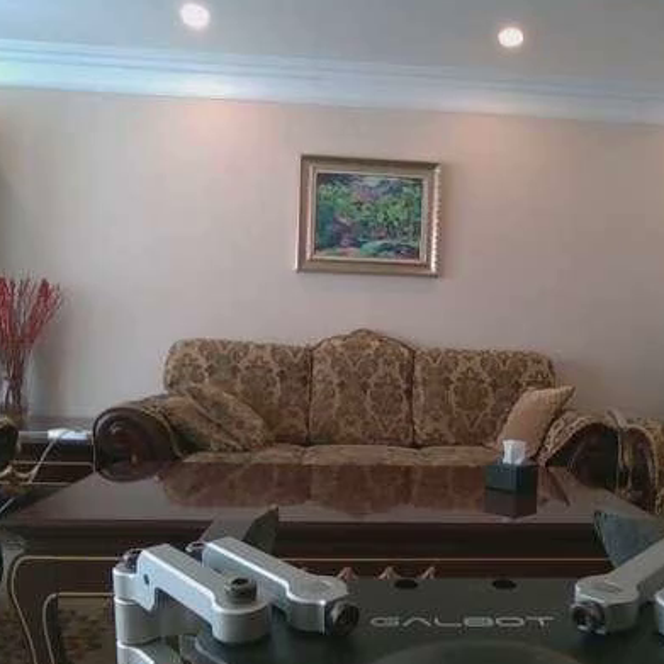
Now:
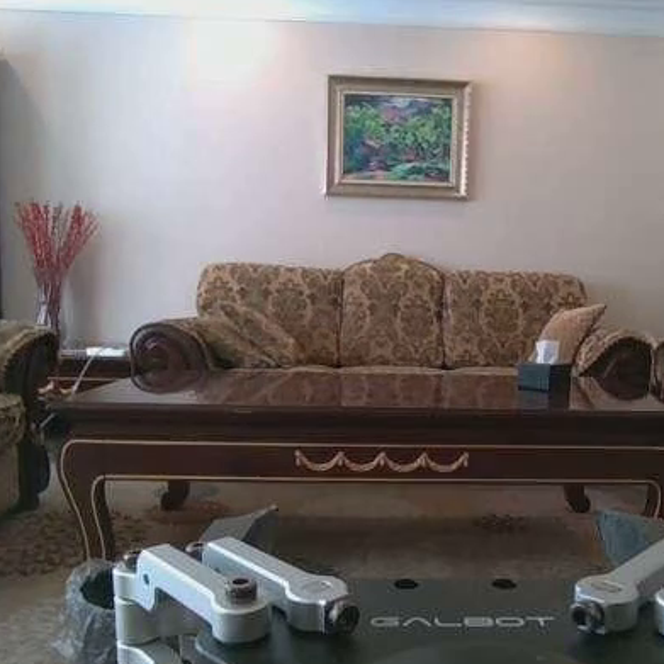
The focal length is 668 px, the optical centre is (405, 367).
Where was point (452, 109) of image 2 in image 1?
[423, 189]
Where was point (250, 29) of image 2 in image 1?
[224, 109]
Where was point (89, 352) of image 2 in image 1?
[51, 434]
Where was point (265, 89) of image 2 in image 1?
[238, 167]
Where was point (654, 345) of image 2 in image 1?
[621, 430]
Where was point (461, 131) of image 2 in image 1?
[431, 210]
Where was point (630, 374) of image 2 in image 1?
[599, 458]
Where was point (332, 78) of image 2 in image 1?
[304, 158]
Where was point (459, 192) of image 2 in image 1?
[429, 269]
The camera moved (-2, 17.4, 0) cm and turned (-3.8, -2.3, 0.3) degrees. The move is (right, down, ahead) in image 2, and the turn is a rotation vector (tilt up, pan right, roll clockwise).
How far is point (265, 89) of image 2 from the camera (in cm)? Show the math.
Match in image 1: (238, 167)
Lens distortion: small
Without the rotation = (238, 167) rotated by (3.8, 2.3, -0.3) degrees = (262, 121)
Shift in y = 121 - 89 = 32 px
Pixels from centre = 121 - 367 = -246 px
Depth = (focal length × move down - pixels from centre × move ahead) / shift = (668 × 17.4 - (-246) × 0) / 32 = (11623.2 - 0) / 32 = 11623.2 / 32 = 363.2 cm
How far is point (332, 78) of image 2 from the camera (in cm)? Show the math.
Match in image 1: (304, 158)
Lens distortion: small
Without the rotation = (304, 158) rotated by (3.8, 2.3, -0.3) degrees = (328, 110)
Shift in y = 110 - 78 = 32 px
Pixels from centre = 110 - 367 = -257 px
Depth = (focal length × move down - pixels from centre × move ahead) / shift = (668 × 17.4 - (-257) × 0) / 32 = (11623.2 - 0) / 32 = 11623.2 / 32 = 363.2 cm
